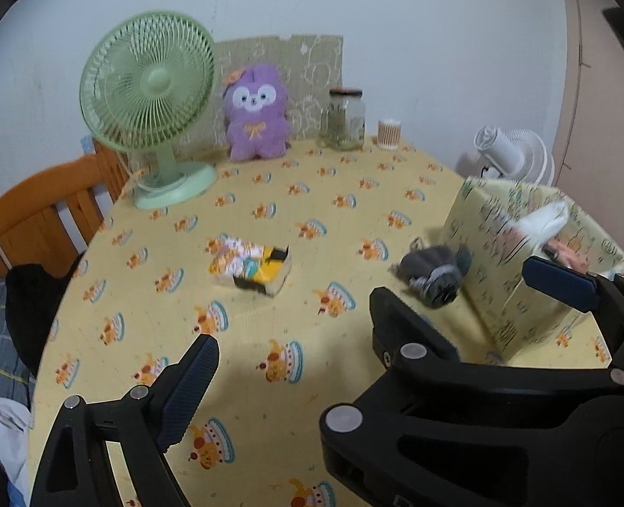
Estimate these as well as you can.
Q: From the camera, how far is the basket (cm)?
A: 18.8
